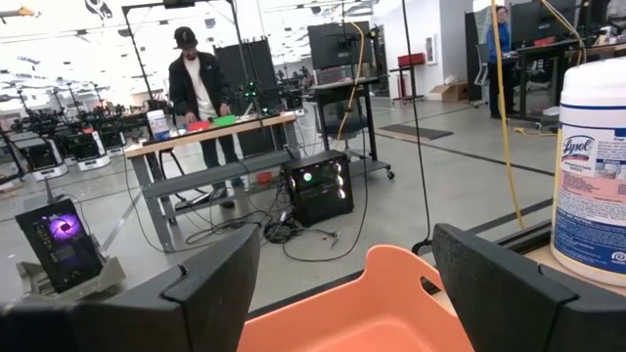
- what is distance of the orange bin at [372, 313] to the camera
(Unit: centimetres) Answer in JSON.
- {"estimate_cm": 31.4}
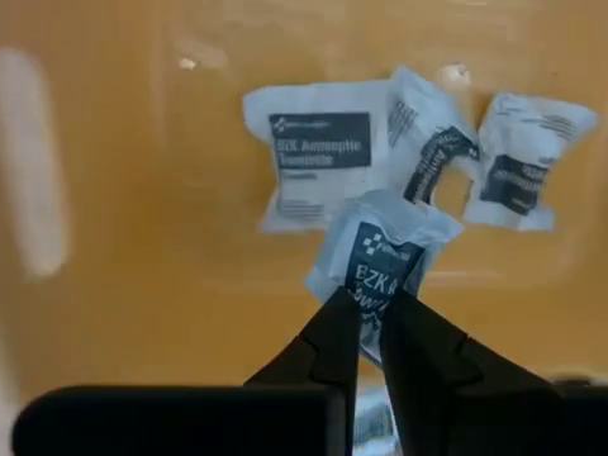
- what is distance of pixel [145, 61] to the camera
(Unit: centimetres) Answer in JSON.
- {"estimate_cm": 13.9}
